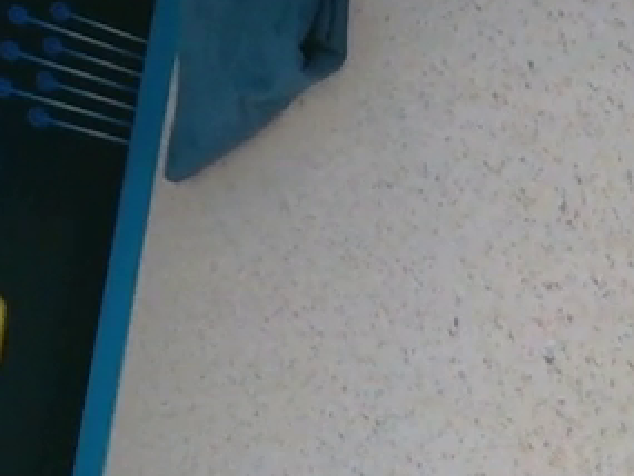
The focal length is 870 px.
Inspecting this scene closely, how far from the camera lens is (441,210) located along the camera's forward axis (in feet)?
1.610

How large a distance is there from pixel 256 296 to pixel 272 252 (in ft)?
0.111

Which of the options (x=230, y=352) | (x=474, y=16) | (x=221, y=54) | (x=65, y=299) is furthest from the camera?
(x=65, y=299)

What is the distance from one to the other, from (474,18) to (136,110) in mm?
480

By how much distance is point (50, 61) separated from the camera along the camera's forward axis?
841mm

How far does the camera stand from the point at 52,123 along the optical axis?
0.840 metres

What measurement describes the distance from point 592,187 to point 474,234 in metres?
0.075

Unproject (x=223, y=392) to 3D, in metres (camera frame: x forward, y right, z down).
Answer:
(0.631, -0.067, 0.110)

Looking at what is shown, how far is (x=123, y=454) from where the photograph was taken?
73.6cm

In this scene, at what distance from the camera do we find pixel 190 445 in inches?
25.72

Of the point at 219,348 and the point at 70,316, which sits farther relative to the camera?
the point at 70,316

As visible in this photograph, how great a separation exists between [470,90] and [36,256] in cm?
49.5

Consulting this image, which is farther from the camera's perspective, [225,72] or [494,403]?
[225,72]

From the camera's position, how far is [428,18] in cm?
53.4

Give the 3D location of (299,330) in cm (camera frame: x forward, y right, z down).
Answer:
(57.5, -1.2, 6.0)

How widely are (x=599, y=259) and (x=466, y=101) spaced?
5.30 inches

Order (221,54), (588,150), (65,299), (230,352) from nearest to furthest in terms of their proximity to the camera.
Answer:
(588,150), (230,352), (221,54), (65,299)

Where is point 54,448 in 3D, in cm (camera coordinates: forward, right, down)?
(82.4, -24.6, 19.7)

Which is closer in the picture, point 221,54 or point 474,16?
point 474,16

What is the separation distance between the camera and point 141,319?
30.07 inches

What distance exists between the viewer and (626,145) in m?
0.401

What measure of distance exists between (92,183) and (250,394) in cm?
35.0

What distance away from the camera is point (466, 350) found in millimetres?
454
